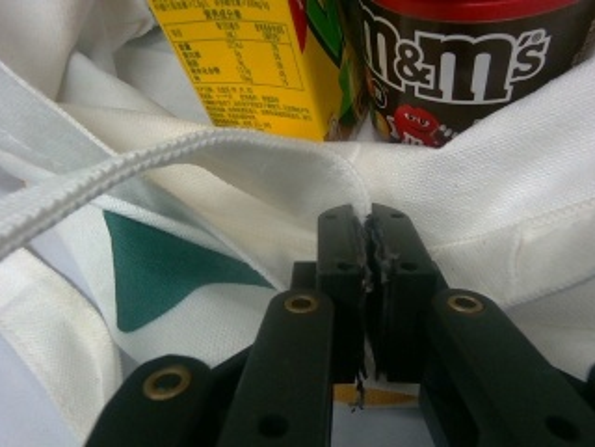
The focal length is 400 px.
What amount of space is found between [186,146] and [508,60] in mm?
75

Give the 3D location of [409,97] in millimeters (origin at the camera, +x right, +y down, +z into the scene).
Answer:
(31, -35, 111)

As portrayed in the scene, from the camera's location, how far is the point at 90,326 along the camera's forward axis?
0.426ft

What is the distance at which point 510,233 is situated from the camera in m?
0.09

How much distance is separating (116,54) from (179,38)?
0.13 m

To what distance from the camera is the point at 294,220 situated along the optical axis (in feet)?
0.34

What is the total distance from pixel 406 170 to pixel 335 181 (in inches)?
0.70

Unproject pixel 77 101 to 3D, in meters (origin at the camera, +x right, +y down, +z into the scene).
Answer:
(-0.086, -0.048, 0.162)

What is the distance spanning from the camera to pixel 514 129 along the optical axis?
102 millimetres

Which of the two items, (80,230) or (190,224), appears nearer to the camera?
(190,224)

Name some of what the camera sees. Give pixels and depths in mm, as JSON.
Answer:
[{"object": "can", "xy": [473, 56], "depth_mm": 92}]

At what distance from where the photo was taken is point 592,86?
0.09m

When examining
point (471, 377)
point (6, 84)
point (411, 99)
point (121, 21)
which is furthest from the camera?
point (121, 21)

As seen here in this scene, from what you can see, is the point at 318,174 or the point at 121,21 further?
the point at 121,21

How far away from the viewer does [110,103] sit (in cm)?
15.5

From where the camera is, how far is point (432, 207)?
3.80 inches

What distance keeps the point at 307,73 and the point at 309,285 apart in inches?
2.34

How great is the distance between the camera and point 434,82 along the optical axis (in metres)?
0.10
